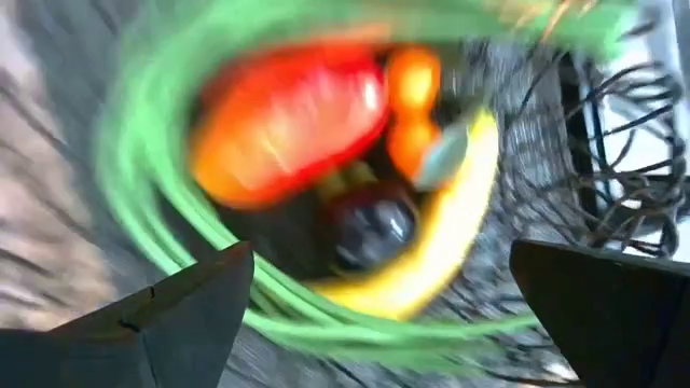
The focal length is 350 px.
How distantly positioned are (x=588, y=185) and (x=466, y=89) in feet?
0.396

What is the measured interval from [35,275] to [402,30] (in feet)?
0.894

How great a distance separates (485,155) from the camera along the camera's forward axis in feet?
0.723

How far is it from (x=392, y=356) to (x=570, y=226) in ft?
0.533

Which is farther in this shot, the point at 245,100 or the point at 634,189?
the point at 634,189

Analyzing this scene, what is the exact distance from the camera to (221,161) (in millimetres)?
182

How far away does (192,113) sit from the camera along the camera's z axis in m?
0.212

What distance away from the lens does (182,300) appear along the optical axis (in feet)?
0.221

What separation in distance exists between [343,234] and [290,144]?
0.193ft

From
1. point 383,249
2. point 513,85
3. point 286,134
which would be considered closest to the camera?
point 286,134

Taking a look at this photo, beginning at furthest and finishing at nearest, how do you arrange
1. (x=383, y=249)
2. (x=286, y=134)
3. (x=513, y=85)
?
(x=513, y=85), (x=383, y=249), (x=286, y=134)

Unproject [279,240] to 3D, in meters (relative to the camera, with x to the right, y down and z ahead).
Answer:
(-0.048, 0.031, 0.233)

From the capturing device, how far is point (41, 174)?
216mm

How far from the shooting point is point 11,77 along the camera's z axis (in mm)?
208

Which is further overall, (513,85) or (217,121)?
(513,85)

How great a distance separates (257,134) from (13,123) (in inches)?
6.33

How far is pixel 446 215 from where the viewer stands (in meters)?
0.216

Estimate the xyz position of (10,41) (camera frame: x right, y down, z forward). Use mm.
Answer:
(-202, -90, 205)

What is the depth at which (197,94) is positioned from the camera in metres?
0.211

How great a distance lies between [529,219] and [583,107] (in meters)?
0.089

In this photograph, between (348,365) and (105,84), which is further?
(348,365)

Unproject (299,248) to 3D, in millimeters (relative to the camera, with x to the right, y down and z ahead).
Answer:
(-35, 36, 235)

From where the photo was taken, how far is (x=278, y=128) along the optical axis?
178 mm
